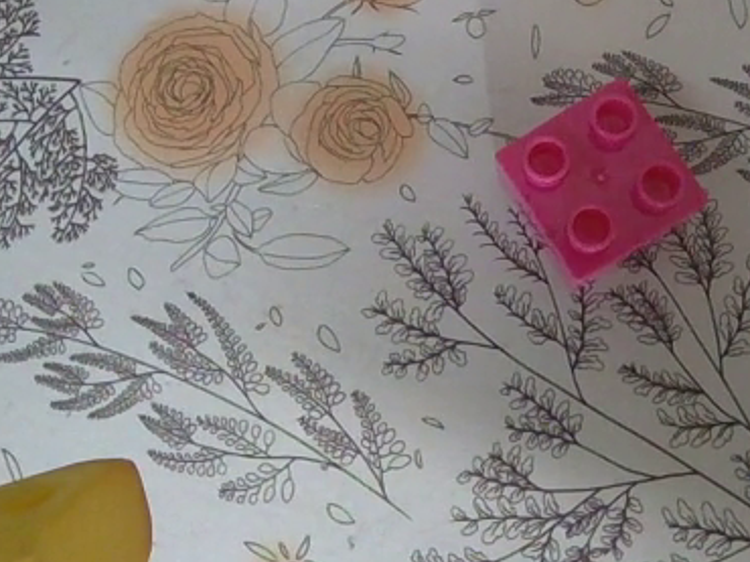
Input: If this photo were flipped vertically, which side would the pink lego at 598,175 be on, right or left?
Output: right
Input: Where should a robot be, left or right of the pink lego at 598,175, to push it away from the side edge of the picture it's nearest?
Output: right
